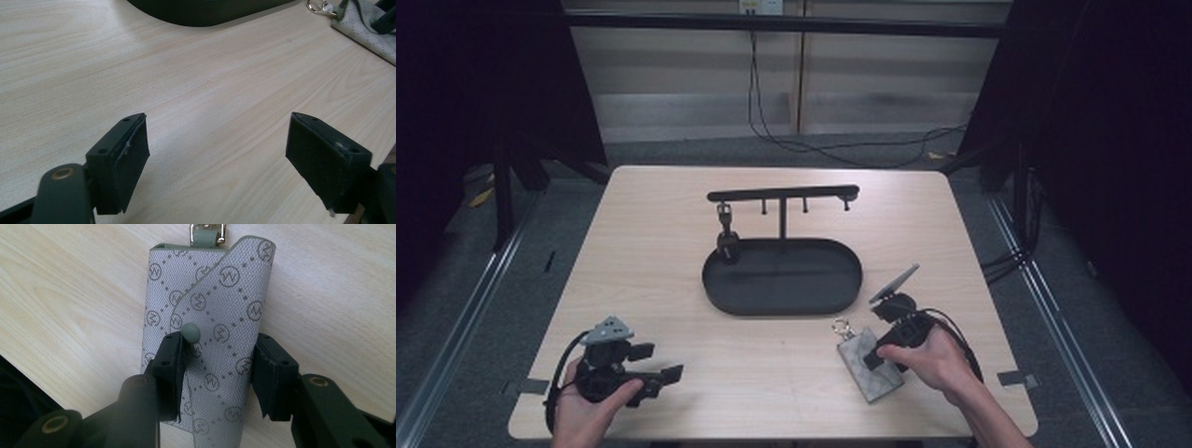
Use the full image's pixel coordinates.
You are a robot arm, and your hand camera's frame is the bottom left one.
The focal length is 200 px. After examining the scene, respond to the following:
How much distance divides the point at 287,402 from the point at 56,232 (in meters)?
0.17

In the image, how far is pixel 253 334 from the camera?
7.9 centimetres

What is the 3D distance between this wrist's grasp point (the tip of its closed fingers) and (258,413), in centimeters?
4.7

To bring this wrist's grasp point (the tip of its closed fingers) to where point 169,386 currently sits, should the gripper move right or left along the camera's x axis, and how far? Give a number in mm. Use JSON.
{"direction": "left", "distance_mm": 19}

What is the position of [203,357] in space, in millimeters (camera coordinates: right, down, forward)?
(2, 8, 82)

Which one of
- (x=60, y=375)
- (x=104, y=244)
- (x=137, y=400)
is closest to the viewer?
(x=137, y=400)

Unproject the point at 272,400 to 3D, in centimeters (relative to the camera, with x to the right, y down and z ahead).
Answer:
(2.7, 2.3, 7.2)

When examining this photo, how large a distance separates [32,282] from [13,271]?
0.02 meters

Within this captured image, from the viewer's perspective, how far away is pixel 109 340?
13.7cm

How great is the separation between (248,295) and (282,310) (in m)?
0.03

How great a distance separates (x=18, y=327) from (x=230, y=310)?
0.557 feet

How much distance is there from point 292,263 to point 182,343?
0.07 metres

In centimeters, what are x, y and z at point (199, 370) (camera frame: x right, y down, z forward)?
(0.1, 1.4, 8.4)

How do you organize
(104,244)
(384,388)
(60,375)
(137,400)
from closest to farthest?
(137,400), (384,388), (104,244), (60,375)

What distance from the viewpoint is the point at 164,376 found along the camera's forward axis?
7.1 cm

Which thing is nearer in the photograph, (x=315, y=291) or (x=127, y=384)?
(x=127, y=384)

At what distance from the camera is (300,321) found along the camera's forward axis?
0.342 feet

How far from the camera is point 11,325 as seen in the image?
16.0 cm

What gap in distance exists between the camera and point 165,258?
0.10 m

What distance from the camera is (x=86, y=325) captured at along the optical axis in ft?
0.46

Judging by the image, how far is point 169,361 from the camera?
0.07 meters

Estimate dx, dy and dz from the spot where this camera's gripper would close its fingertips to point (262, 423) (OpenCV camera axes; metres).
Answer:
(0.029, 0.044, 0.007)

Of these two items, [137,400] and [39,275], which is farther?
[39,275]

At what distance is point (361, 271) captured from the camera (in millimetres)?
94

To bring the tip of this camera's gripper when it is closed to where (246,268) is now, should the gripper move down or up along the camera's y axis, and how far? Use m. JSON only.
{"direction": "up", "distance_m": 0.037}

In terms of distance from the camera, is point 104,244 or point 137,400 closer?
point 137,400

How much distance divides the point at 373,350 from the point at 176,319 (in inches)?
3.79
